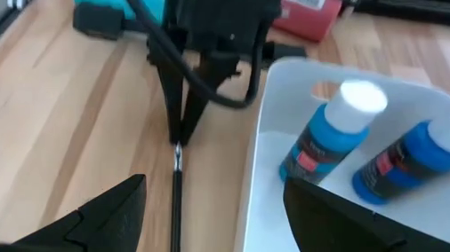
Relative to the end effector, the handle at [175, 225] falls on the left.
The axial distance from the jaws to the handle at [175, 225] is 3.2 in.
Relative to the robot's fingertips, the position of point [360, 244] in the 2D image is lower.
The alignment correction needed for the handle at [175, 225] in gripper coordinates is 0.8 in left and 3.2 in down.
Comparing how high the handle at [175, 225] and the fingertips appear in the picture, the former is lower.
